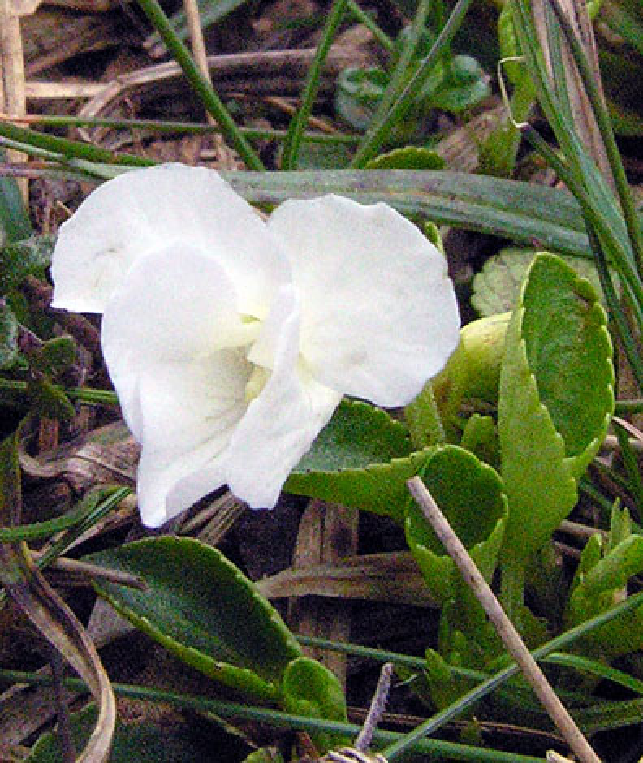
Give the 3D distance separating the dry grass blade seen at (x=319, y=549) and the green leaf seen at (x=440, y=200).

1.0 in

If I'm looking through this camera, how far away is the white flower?

3.9 in

What's the camera depth reading for the dry grass blade seen at (x=319, y=549)?

4.8 in

How far does the green leaf seen at (x=440, y=200) lie from the point of view of this shot?

5.0 in

Tell me whether the white petal seen at (x=177, y=370) is closer to the camera than the thin stem seen at (x=172, y=127). Return a boolean.

True

Which object, point (x=129, y=456) or point (x=122, y=36), has more distance to the camera?

Point (x=122, y=36)

Compare the depth of point (x=367, y=541) and point (x=117, y=268); which is closer to the camera?

Point (x=117, y=268)

Find the distance between the white petal seen at (x=177, y=370) and the white flower seen at (x=247, y=323).

0.2 in

